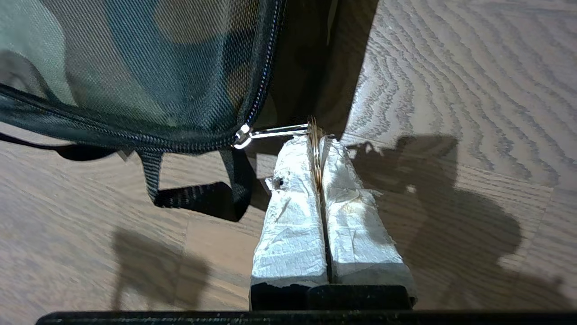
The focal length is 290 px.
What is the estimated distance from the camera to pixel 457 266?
266 mm

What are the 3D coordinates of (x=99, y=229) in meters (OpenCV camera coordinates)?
(-0.235, 0.081, 0.358)

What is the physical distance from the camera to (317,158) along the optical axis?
0.104 m

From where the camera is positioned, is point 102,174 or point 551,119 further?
point 102,174

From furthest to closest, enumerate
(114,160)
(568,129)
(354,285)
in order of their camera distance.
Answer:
1. (114,160)
2. (568,129)
3. (354,285)

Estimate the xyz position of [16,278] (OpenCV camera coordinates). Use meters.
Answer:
(-0.383, 0.160, 0.403)

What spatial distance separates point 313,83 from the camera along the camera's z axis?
26.9cm

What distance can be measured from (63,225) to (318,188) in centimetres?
41.3

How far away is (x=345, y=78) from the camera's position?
27.1 cm

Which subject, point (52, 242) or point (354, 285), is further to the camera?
point (52, 242)

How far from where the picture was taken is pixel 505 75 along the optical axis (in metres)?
0.241

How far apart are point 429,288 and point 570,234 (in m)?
0.126

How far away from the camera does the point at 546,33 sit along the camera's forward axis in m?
0.230

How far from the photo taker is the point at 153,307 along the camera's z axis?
1.158 feet

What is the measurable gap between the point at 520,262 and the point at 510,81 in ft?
0.526

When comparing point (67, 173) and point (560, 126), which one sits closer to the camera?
point (560, 126)

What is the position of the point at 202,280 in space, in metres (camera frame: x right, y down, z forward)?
(-0.099, 0.133, 0.332)

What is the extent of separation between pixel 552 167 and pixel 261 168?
0.848 ft

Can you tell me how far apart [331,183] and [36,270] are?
485 mm

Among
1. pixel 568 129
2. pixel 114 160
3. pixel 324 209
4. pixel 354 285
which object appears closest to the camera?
pixel 354 285

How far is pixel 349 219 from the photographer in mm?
83

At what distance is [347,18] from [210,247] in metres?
0.274

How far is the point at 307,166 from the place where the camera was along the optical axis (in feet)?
0.320
